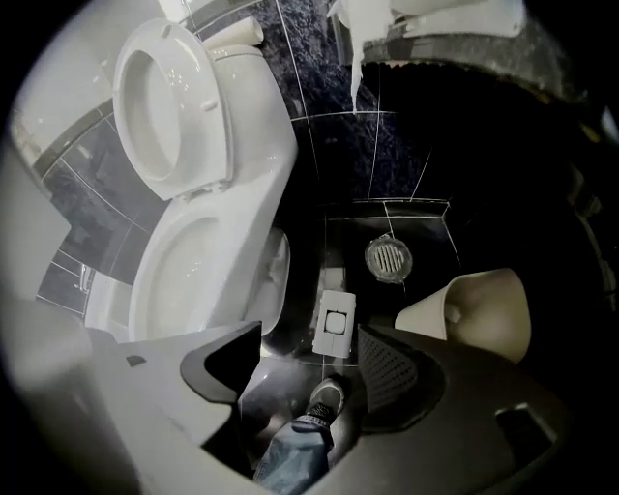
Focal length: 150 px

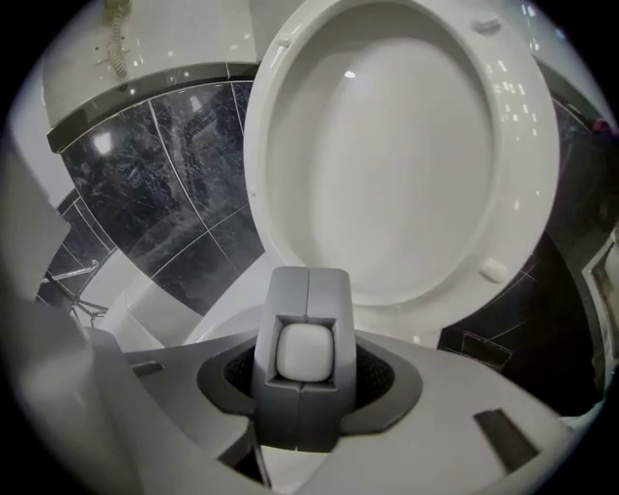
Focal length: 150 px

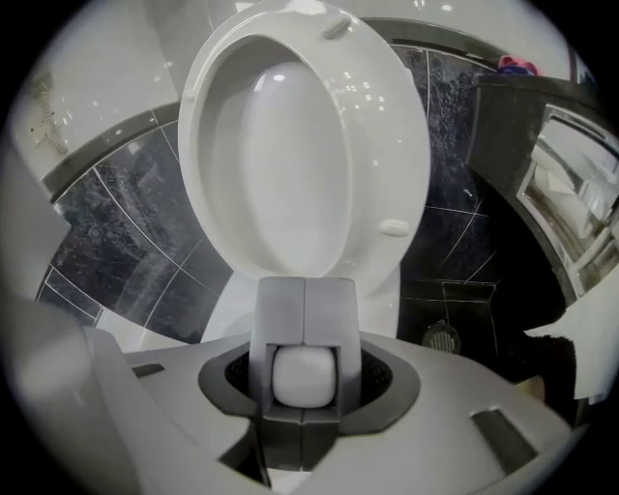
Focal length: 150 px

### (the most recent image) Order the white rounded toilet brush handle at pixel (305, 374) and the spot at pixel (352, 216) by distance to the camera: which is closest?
the white rounded toilet brush handle at pixel (305, 374)

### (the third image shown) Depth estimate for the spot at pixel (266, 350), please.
approx. 0.067 meters

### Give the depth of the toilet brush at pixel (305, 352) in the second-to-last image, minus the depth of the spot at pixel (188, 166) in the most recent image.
-0.085 meters

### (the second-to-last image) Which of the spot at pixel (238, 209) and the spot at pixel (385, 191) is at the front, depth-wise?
the spot at pixel (385, 191)

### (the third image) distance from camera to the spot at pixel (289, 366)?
approx. 0.067 meters

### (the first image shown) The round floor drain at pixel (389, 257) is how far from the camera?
approx. 0.561 meters

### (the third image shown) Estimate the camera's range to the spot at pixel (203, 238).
approx. 0.478 meters

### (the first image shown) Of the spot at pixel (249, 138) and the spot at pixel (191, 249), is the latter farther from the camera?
yes

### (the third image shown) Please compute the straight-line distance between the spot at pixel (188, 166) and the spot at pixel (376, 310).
approx. 0.392 meters

